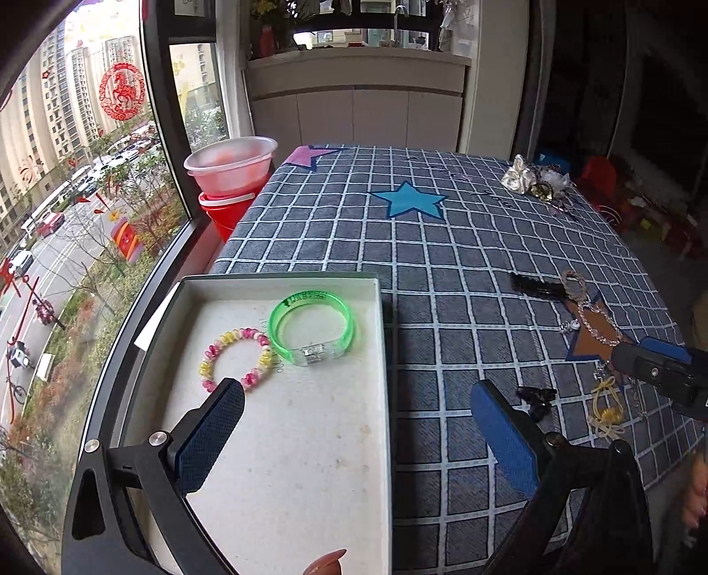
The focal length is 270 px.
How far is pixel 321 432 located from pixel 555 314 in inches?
10.84

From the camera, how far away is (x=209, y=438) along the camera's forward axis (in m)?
0.07

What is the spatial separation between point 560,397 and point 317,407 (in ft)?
0.72

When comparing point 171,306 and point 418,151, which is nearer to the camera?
point 171,306

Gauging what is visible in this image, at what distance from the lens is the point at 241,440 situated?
175 millimetres

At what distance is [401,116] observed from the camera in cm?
116.0

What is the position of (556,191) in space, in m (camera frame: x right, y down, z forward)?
(0.438, -0.245, 0.448)

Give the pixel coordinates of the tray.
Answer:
(379, 354)

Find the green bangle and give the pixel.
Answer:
(312, 325)

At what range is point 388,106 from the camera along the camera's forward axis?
1.12m

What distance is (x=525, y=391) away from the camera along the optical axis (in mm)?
194

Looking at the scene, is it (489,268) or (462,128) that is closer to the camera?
(489,268)

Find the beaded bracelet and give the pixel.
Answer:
[235,358]

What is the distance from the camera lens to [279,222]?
36.6cm

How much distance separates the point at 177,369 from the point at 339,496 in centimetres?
18.3

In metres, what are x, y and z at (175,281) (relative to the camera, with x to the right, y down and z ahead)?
(-0.724, -0.085, 0.912)

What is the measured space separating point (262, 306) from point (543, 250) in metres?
0.38

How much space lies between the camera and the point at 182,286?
243 mm

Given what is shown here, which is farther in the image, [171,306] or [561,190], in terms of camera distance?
[561,190]

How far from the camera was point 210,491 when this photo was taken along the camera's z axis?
14.5cm
